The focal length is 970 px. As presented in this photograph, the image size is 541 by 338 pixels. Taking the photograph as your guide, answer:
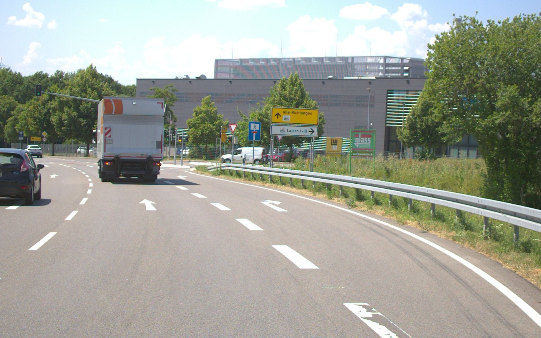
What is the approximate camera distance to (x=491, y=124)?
34.3 meters

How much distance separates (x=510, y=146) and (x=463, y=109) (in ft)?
12.7

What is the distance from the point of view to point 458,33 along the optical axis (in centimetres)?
3581

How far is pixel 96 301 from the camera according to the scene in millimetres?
9646

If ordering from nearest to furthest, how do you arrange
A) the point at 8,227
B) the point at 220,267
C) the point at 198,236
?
1. the point at 220,267
2. the point at 198,236
3. the point at 8,227

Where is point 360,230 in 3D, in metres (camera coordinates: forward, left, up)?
(18.93, -1.80, -1.26)

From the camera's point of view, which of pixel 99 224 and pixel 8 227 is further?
pixel 99 224

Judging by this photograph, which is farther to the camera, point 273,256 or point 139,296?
point 273,256

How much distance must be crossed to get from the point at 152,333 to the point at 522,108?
89.8ft

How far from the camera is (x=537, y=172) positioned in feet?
115

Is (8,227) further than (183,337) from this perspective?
Yes

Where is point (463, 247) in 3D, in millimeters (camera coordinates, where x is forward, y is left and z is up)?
(15966, -3224, -1344)

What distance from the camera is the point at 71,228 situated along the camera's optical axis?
18054mm

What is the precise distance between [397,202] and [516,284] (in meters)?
16.2

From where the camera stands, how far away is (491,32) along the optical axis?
35080mm

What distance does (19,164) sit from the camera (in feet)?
78.8

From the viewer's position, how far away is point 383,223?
20734 millimetres

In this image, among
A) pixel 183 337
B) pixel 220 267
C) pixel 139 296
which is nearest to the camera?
pixel 183 337

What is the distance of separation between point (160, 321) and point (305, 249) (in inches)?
263

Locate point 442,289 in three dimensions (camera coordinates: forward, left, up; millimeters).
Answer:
(10985, -1981, -1396)

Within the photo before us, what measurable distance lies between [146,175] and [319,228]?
24589 mm

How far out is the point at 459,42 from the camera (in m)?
35.3

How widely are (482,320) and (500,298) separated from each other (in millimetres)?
1497
